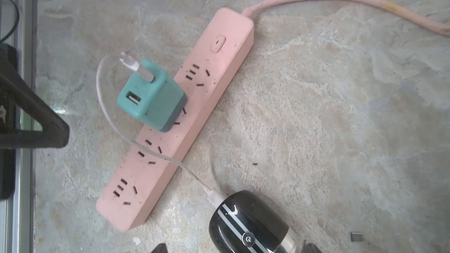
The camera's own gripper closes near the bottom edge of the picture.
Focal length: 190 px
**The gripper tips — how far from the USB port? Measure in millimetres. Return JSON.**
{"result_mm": 128}

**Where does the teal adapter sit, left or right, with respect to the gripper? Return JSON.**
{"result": "left"}

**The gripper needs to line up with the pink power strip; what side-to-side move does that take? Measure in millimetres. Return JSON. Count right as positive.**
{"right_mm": -90}

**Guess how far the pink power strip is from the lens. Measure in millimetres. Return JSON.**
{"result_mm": 179}

